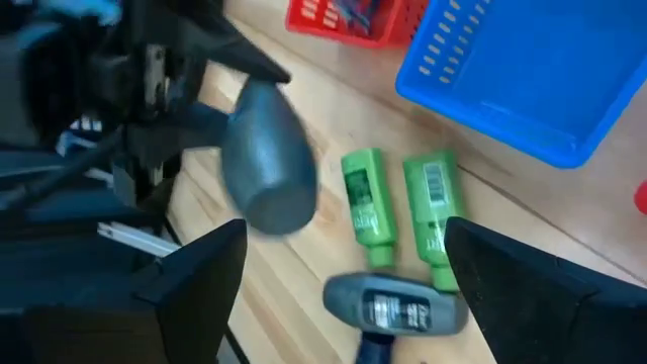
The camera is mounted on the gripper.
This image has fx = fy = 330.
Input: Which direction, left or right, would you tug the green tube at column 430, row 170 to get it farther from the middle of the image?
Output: right
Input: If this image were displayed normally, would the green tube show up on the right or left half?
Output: right
